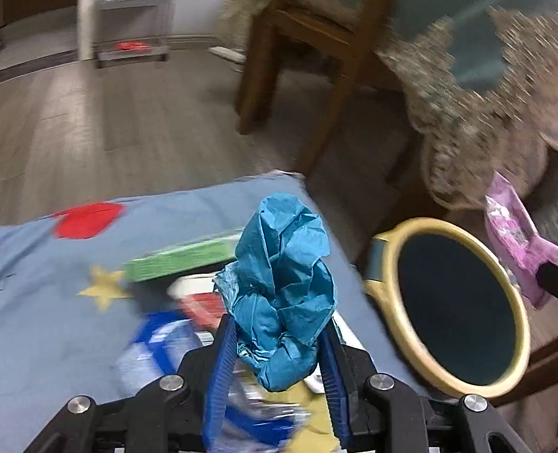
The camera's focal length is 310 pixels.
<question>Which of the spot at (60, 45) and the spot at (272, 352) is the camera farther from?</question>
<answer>the spot at (60, 45)</answer>
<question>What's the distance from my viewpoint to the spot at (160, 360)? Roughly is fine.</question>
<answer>19 centimetres</answer>
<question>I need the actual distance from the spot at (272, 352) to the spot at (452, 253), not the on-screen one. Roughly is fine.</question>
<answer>42 centimetres</answer>
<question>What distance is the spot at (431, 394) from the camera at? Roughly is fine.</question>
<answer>26 centimetres</answer>
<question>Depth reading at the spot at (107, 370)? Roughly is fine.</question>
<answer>22 centimetres</answer>
